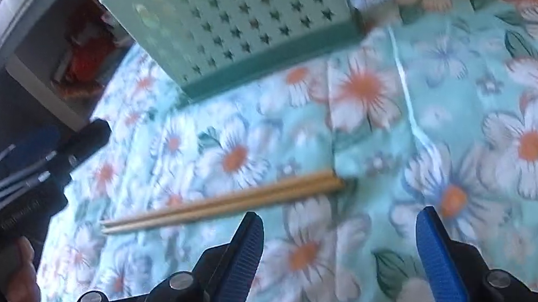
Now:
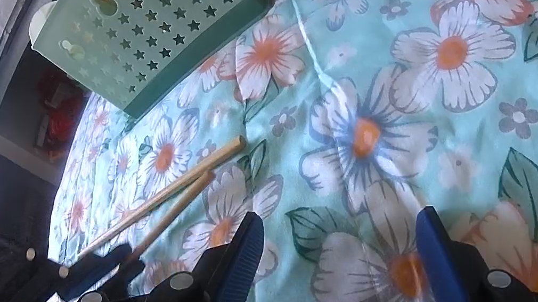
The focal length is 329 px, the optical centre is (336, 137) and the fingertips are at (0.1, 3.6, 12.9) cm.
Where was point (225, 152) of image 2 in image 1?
[315, 179]
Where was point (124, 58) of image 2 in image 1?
[201, 40]
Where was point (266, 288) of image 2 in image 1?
out of view
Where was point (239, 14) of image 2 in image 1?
[332, 32]
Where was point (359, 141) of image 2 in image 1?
[446, 203]
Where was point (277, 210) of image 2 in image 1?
[364, 247]
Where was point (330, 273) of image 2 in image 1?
out of view
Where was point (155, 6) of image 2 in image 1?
[252, 1]
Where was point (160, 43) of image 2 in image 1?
[244, 37]
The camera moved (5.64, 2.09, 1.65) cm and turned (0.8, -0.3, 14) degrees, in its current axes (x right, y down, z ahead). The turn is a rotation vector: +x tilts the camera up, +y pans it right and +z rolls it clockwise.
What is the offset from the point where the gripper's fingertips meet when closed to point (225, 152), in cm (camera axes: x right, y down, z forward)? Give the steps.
In image 1: (315, 179)
Lens distortion: small
With the camera's turn undone = (315, 179) rotated by (-0.8, 0.3, -14) degrees = (328, 187)
Parallax in x = 328 - 225 = 103 px
Pixels from centre = 328 - 336 = -8 px
Depth = (focal length * move right - pixels from centre * move ahead) / parallax = (329 * 5.64 - (-8) * 1.65) / 103 = (1855.56 - (-13.2)) / 103 = 1868.76 / 103 = 18.1 cm
Right of the camera ≈ -6.4 cm
Down from the camera ≈ 0.9 cm
From the fingertips = (right, down, depth) - fingertips = (-6.4, 0.9, 18.1) - (0.1, 3.6, 12.9) = (-6.5, -2.7, 5.2) cm
Between the fingers? no
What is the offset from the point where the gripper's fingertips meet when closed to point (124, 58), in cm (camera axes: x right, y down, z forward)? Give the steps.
In image 1: (201, 40)
Lens distortion: too large to triangulate
Depth ≈ 23.8 cm
Right of the camera ≈ -18.5 cm
Down from the camera ≈ -6.9 cm
From the fingertips = (right, down, depth) - fingertips = (-18.5, -6.9, 23.8) - (0.1, 3.6, 12.9) = (-18.6, -10.5, 10.9) cm
Between the fingers? no
